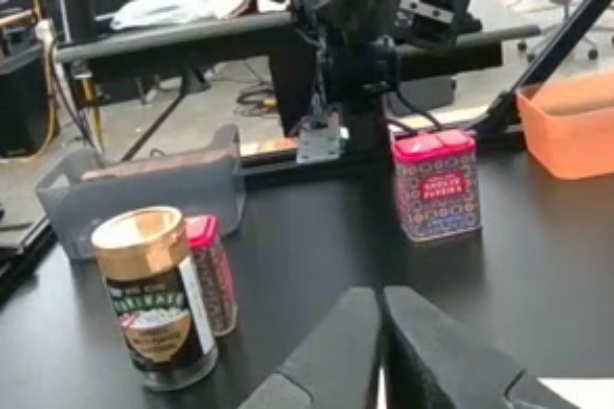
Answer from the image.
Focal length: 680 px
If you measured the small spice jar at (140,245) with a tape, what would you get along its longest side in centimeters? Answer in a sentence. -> A ruler laid along the small spice jar at (140,245) would read about 12.3 cm.
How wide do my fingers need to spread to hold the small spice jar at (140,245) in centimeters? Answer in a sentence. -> The small spice jar at (140,245) is roughly 5.5 cm across.
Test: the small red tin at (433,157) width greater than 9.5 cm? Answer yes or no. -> no
